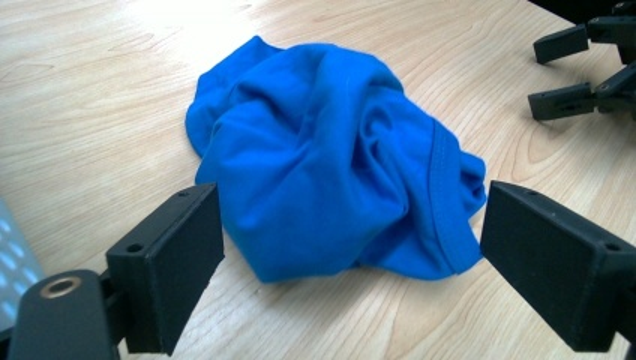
- 3D distance between pixel (35, 218) and the cloth at pixel (330, 164): 158 mm
- the cloth at pixel (330, 164) depth: 124 mm
- z offset pixel (35, 218) from pixel (543, 294): 90 mm
